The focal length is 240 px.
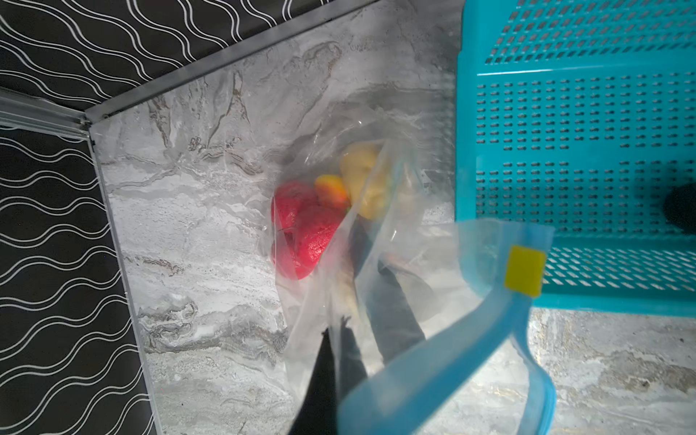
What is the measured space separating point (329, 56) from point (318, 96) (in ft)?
0.171

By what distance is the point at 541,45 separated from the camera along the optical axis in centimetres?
25.7

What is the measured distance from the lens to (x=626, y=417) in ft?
0.920

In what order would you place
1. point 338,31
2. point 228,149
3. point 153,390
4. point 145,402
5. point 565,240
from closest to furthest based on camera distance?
point 565,240, point 338,31, point 228,149, point 153,390, point 145,402

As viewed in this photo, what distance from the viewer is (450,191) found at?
0.308 metres

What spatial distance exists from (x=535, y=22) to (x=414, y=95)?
0.416 feet

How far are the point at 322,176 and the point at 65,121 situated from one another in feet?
1.436

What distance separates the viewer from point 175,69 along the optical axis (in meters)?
0.388

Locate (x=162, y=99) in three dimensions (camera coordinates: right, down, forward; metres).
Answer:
(-0.273, -0.147, 0.369)

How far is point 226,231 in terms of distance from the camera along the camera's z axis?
0.355 m

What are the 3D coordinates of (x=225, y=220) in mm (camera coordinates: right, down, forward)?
(-170, 24, 355)

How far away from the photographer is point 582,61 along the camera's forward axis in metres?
0.276

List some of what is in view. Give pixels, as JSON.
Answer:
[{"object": "stiffer zipper", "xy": [433, 353]}, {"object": "light food", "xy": [305, 233]}, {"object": "zip-top bag", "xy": [338, 226]}]

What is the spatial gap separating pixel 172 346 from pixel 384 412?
0.436 meters

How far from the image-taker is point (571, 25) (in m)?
0.236

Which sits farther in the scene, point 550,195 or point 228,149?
point 228,149

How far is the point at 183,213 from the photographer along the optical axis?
365 mm

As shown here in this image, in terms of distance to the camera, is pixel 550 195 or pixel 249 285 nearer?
pixel 550 195
